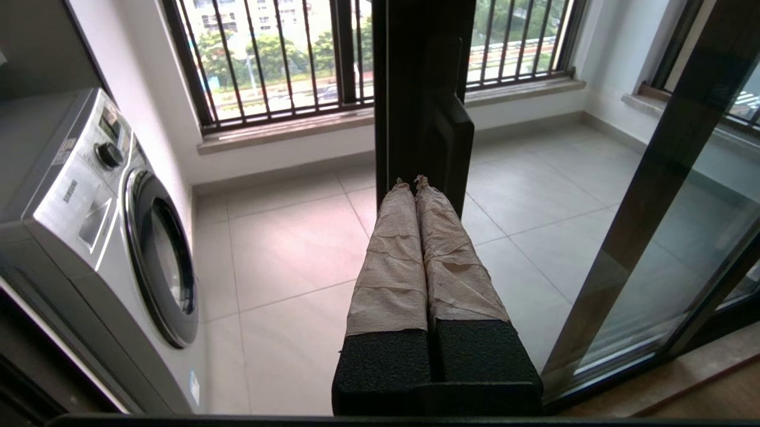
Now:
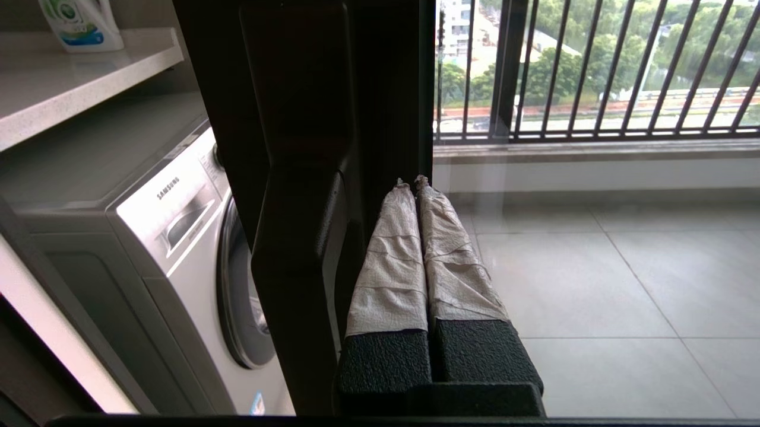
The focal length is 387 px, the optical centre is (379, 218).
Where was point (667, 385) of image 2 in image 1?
[505, 271]
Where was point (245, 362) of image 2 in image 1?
[178, 343]
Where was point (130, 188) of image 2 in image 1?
[36, 195]
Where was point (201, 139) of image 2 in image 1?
[80, 141]
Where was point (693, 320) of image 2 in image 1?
[514, 222]
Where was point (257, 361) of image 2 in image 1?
[188, 339]
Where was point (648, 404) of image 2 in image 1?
[495, 287]
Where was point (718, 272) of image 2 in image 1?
[524, 184]
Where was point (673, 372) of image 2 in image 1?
[507, 261]
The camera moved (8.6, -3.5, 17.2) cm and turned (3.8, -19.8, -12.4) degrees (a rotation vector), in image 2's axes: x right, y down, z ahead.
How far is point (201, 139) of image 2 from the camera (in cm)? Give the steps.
Same point in image 1: (80, 141)
Lens distortion: small
With the camera's turn undone = (80, 141) rotated by (-3.8, 19.8, 12.4) degrees = (271, 139)
Disparity in x = 271 - 201 = 70 px
Pixels from centre = 271 - 379 = -108 px
Depth = (focal length * move right - pixels from centre * move ahead) / disparity = (387 * 8.6 - (-108) * 17.2) / 70 = (3328.2 - (-1857.6)) / 70 = 5185.8 / 70 = 74.1 cm
